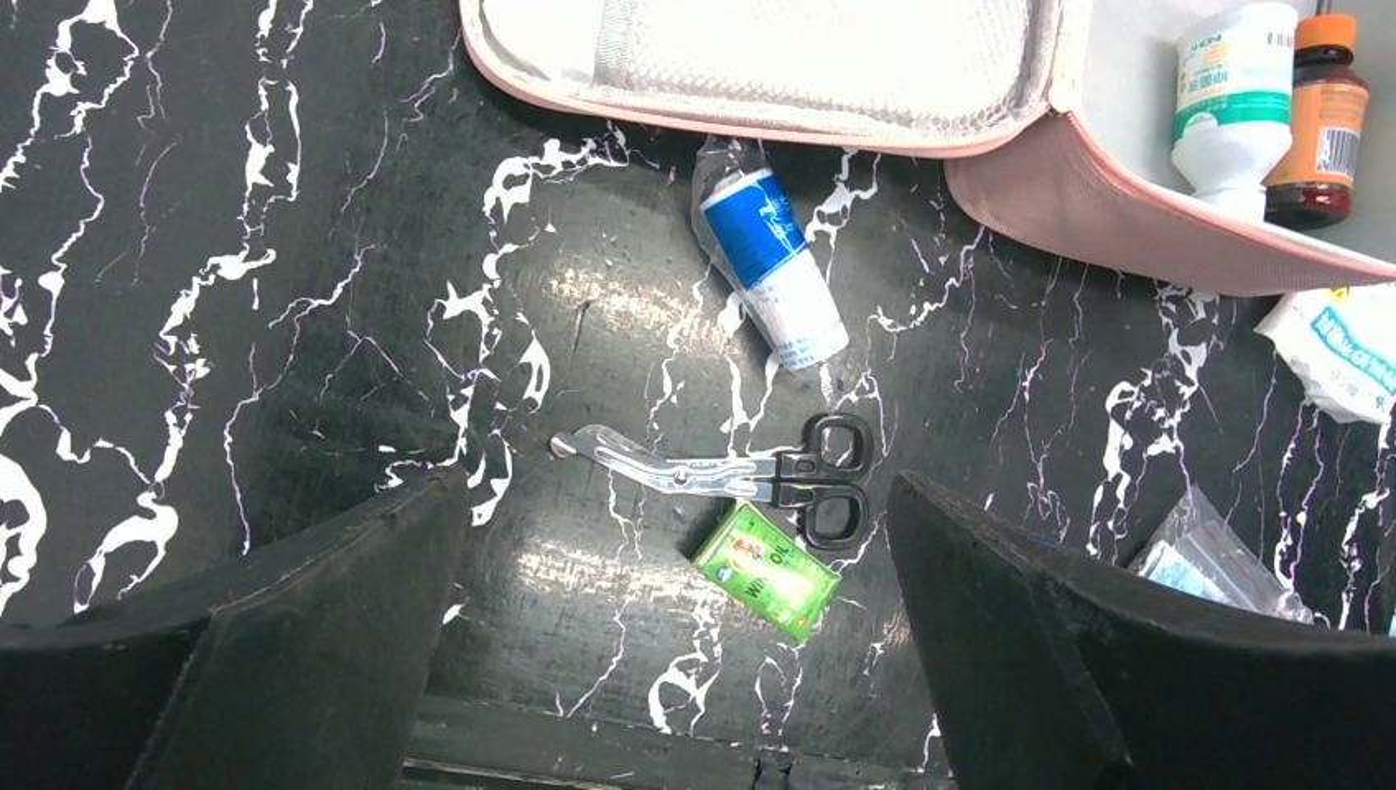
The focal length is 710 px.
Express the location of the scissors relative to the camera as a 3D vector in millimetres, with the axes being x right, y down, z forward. (48, 35, 319)
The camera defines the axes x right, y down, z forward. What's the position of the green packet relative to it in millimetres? (26, 65, 294)
